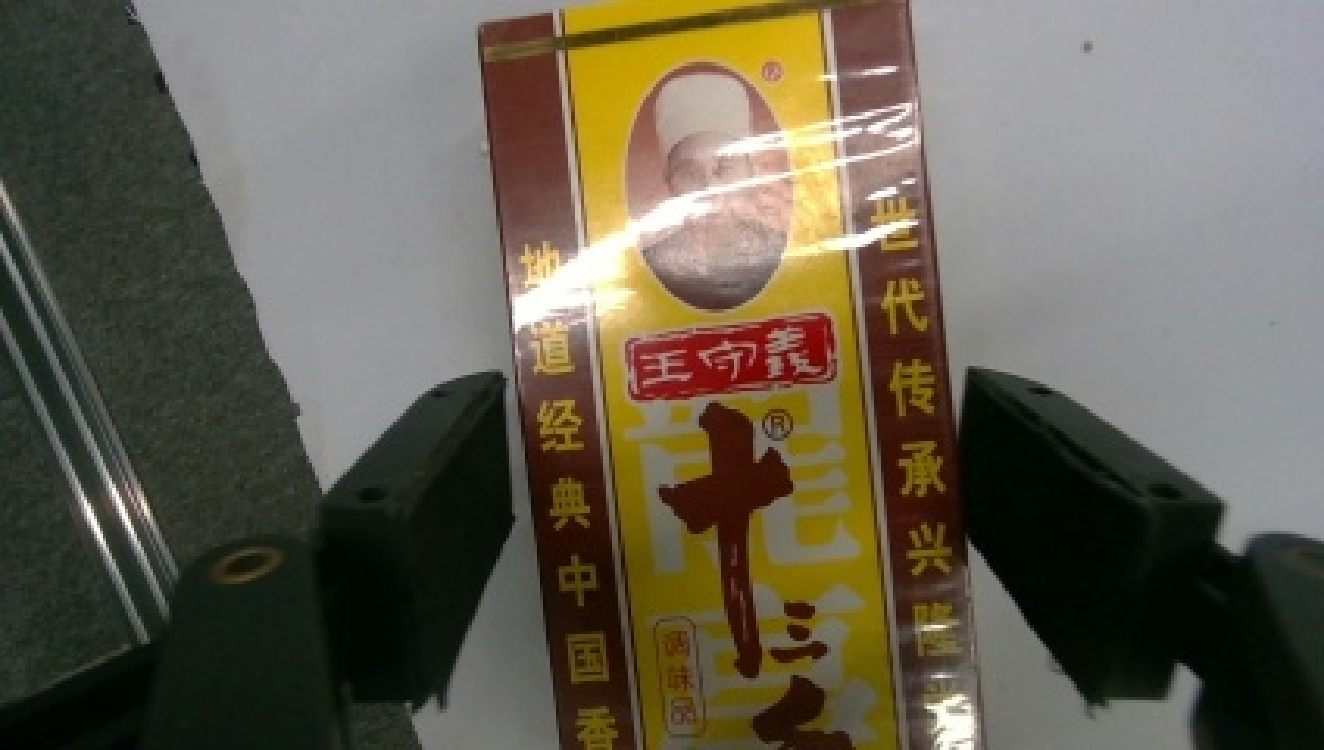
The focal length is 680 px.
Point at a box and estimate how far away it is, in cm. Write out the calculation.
Pixel: (710, 179)
Edges: (520, 403), (945, 358)
Size in pixels = √((945 − 520)² + (403 − 358)²) = 427 px
True size ≈ 5.4 cm
Distance = focal length × true size ÷ size in pixels = 680 × 5.4 ÷ 427 = 8.6 cm
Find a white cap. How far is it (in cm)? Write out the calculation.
Pixel: (701, 104)
Edges: (656, 119), (747, 98)
Size in pixels = √((747 − 656)² + (119 − 98)²) = 93 px
True size ≈ 1.2 cm
Distance = focal length × true size ÷ size in pixels = 680 × 1.2 ÷ 93 = 8.8 cm
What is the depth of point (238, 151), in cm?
12.1
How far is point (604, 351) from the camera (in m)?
0.092
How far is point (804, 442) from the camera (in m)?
0.090
